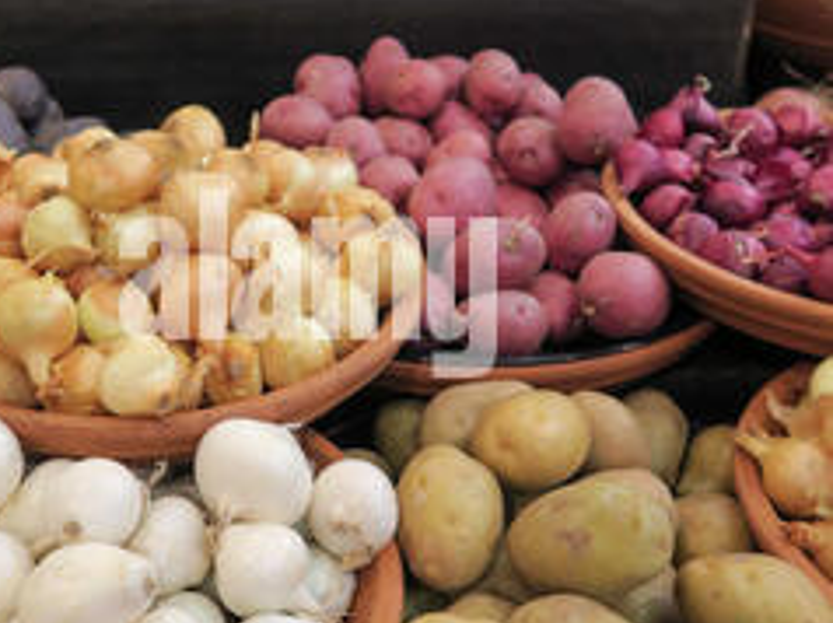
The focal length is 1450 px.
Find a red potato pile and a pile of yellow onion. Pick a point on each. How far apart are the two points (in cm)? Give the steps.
Red potato pile: at (488, 187), depth ~ 97.4 cm
Pile of yellow onion: at (141, 295), depth ~ 75.3 cm
Offset across the image ~ 22.1 cm
Depth offset = 97.4 - 75.3 = 22.1 cm
Distance = sqrt(offset across the image**2 + depth offset**2) = sqrt(22.1**2 + 22.1**2) = 31.3 cm
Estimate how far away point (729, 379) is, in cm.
94.5
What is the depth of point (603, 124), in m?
0.983
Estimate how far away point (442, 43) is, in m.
1.117
